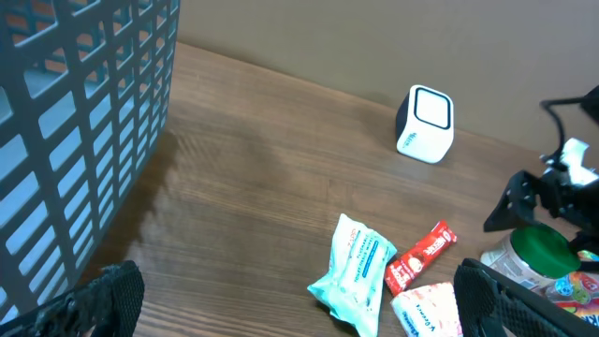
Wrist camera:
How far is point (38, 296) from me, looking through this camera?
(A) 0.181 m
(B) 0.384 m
A

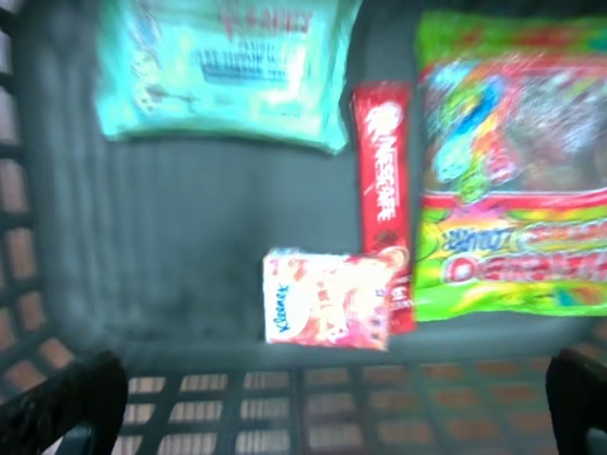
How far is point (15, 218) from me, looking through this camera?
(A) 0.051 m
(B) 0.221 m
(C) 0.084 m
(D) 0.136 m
B

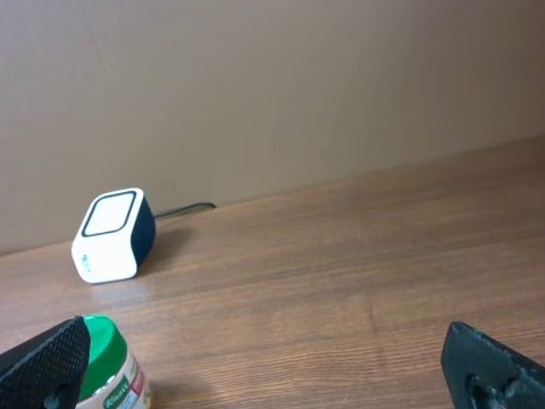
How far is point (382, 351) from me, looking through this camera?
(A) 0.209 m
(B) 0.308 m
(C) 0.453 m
B

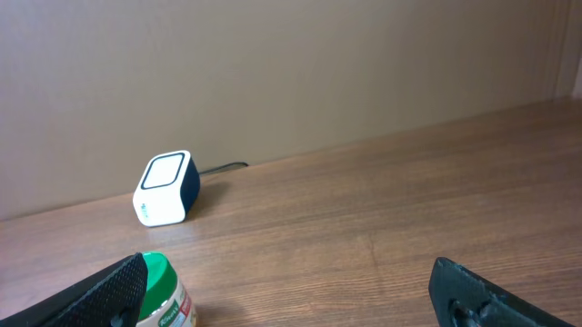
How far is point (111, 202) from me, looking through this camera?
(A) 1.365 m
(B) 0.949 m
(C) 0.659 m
C

